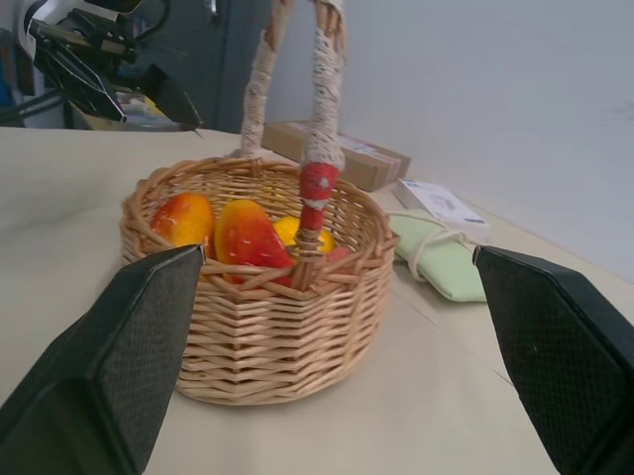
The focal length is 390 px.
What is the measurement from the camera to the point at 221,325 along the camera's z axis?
211 mm

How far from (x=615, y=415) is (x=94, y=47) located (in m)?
0.33

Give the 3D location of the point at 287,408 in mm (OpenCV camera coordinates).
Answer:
(-16, 114, 259)

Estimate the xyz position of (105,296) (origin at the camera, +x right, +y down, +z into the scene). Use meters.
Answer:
(-0.035, 0.010, 0.066)

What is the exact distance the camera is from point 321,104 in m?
0.19

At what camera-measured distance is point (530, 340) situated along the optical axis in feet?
0.25

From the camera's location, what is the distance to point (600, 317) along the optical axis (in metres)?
0.06

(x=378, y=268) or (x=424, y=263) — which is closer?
(x=378, y=268)

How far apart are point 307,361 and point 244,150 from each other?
0.21 meters

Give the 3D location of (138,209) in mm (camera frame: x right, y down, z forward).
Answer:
(-110, -17, 246)

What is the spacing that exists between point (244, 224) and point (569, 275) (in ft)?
0.72

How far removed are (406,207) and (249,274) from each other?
553 mm

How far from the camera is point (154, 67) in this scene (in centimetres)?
31.1

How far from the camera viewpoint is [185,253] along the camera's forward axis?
0.288 ft

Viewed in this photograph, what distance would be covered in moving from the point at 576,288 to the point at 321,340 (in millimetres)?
181

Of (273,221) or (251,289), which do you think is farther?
(273,221)

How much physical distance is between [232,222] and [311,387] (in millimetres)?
123

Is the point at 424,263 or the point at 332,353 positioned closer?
the point at 332,353

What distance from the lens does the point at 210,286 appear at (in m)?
0.20

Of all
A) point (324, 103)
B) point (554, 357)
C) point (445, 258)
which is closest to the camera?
point (554, 357)

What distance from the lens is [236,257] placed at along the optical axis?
0.25 m

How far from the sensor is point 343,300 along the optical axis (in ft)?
0.76

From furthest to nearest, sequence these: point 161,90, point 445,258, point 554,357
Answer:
1. point 445,258
2. point 161,90
3. point 554,357
